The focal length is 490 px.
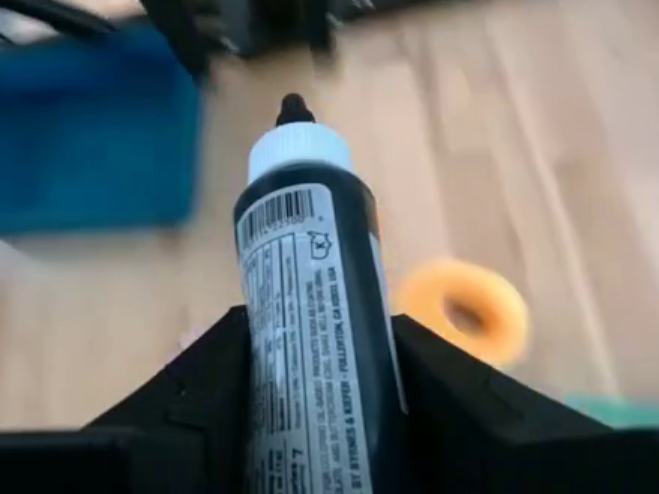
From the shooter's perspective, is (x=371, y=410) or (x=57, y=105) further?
(x=57, y=105)

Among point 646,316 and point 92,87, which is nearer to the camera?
point 646,316

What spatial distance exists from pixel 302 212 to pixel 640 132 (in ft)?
1.443

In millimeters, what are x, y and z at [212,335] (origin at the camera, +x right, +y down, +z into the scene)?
(-21, 16, 87)

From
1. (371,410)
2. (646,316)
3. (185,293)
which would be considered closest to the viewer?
(371,410)

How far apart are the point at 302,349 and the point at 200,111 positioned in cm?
45.0

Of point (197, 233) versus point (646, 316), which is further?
point (197, 233)

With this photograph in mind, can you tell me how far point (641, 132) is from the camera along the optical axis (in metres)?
0.437

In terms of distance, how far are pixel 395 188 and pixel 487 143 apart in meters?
0.090

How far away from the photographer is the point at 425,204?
0.438 metres

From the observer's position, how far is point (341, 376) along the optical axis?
78 mm

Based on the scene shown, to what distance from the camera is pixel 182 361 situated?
0.075m

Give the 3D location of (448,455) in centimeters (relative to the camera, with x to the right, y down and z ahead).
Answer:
(1.7, 3.1, 7.4)

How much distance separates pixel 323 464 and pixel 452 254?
364 mm

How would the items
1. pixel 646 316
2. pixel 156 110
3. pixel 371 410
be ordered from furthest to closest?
pixel 156 110, pixel 646 316, pixel 371 410

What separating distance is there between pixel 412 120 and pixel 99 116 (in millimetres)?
332

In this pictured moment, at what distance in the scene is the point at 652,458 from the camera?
42 mm

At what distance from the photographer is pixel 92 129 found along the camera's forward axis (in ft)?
1.664

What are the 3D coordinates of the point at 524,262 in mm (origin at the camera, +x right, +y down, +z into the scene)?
(155, 12, 412)

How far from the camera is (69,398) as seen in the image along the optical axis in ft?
1.359

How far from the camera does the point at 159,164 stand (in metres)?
0.482

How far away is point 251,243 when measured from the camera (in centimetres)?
9.9
